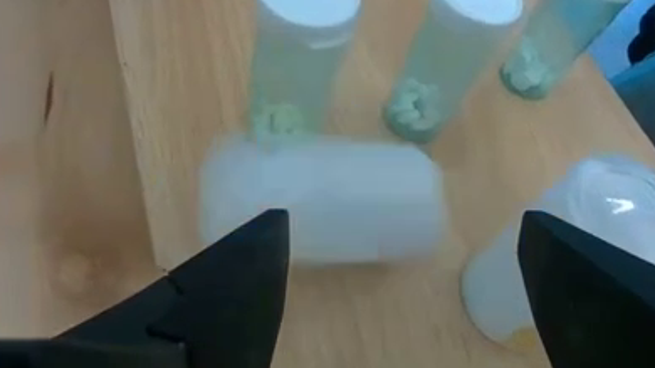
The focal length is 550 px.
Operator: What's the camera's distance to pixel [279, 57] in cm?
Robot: 14.6
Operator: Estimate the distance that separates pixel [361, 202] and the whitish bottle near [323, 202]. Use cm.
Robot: 1.1
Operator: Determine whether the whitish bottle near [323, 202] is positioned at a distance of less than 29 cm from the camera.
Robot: Yes.
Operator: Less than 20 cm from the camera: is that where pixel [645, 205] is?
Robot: Yes.
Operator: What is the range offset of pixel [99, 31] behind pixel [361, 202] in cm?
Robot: 10.3
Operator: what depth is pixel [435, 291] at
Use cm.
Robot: 17.3
